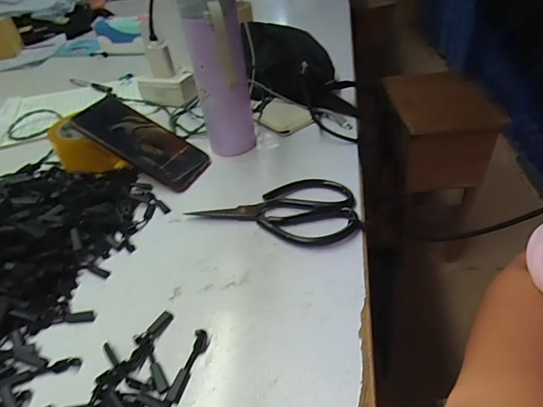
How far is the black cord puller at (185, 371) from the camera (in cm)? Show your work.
Opposite edges: (205, 330), (170, 405)
Physical size across the line of sight ≈ 6.3 cm
Size in pixels = √((205 - 170)² + (405 - 330)²) = 83 px
Focal length ≈ 370 px
Depth = focal length × physical size / size in pixels = 370 × 6.3 / 83 = 28.1 cm
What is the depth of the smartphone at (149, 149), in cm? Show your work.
Opposite edges: (86, 107), (198, 177)
Physical size across the line of sight ≈ 16.6 cm
Size in pixels = √((198 - 86)² + (177 - 107)²) = 132 px
Depth = focal length × physical size / size in pixels = 370 × 16.6 / 132 = 46.5 cm
